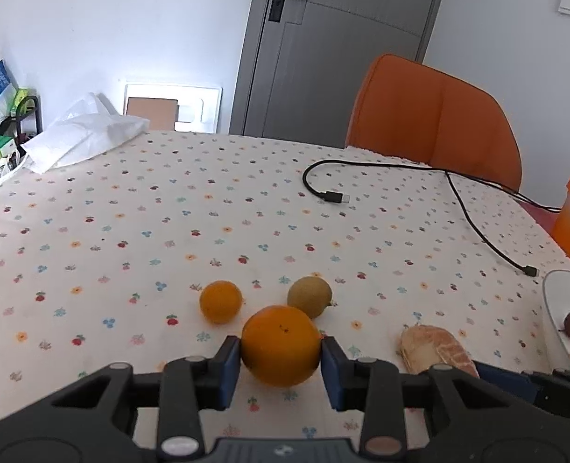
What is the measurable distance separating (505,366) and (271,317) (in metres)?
0.194

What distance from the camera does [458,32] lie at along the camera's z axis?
4.159ft

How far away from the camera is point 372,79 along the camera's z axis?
2.072 feet

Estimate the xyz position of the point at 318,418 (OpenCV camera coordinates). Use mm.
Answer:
(17, 95, 157)

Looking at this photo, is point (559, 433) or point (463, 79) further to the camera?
point (463, 79)

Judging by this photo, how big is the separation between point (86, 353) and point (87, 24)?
5.520 feet

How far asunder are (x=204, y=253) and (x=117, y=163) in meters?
0.175

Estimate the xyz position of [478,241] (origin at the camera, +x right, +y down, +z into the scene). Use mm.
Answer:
(223, 7, 357)

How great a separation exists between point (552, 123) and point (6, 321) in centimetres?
132.1

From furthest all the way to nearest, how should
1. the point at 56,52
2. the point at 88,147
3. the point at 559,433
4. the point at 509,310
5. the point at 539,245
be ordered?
1. the point at 56,52
2. the point at 539,245
3. the point at 88,147
4. the point at 509,310
5. the point at 559,433

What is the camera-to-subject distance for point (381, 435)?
0.060 metres

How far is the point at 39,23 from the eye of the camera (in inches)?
44.16

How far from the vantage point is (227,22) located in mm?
1357

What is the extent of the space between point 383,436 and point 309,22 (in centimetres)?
168.2

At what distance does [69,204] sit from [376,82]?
1.930ft

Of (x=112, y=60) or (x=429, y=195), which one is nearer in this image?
(x=429, y=195)

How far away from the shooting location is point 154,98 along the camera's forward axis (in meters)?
1.451

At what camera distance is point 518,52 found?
952 mm

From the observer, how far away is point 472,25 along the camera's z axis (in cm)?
117.4

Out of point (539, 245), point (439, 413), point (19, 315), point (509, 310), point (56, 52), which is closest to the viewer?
point (439, 413)

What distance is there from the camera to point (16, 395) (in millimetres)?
123

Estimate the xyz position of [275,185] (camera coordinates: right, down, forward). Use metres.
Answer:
(-0.010, -0.048, 0.356)
